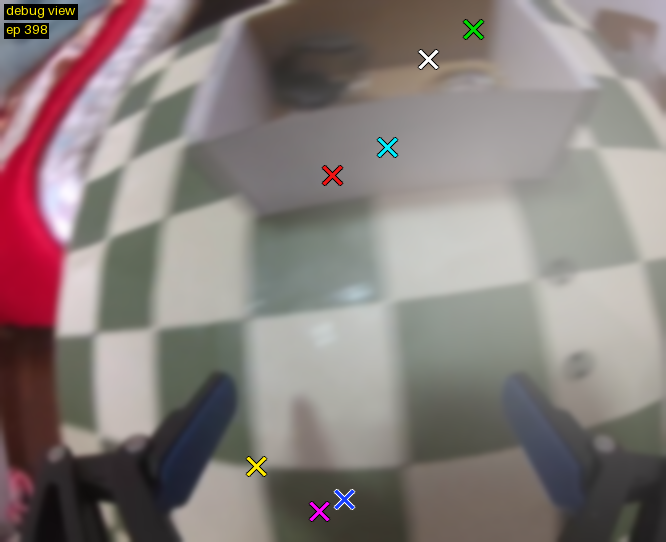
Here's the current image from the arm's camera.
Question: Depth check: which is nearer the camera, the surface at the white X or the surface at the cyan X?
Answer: the surface at the cyan X

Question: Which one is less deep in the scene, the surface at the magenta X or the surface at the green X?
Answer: the surface at the magenta X

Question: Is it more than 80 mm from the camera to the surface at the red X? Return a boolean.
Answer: true

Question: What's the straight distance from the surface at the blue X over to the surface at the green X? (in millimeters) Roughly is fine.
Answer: 300 mm

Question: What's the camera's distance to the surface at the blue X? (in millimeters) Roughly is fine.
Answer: 133 mm

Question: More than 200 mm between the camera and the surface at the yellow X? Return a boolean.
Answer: false

